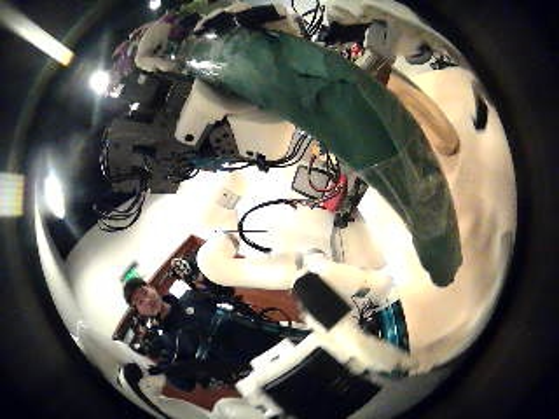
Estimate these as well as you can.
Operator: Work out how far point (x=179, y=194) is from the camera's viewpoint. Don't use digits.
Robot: Seven feet.
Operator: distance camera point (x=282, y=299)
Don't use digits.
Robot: Four feet.
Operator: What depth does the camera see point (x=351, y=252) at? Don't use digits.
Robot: Five feet.
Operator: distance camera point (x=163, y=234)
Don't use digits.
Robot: Five feet.
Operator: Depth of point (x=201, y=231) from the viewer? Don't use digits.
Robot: Six feet.
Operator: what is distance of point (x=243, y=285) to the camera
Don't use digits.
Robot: One foot.
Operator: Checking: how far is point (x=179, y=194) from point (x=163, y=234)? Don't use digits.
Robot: Three feet.
